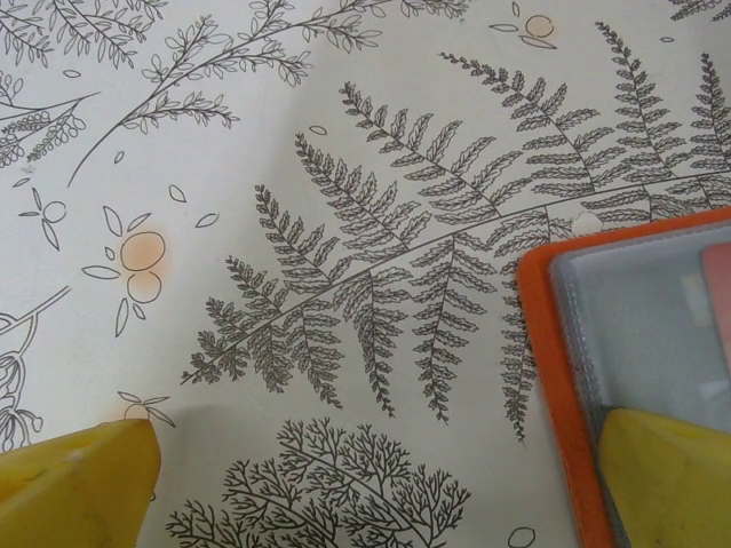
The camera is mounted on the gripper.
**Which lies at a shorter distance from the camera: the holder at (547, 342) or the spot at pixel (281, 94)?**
The holder at (547, 342).

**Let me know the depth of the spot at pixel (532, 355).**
About 10.6 cm.

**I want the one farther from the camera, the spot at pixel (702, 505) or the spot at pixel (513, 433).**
The spot at pixel (513, 433).

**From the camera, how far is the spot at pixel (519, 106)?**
About 11.9 cm.

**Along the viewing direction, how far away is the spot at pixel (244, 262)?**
About 11.8 cm.

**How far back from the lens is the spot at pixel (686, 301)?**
About 9.9 cm.

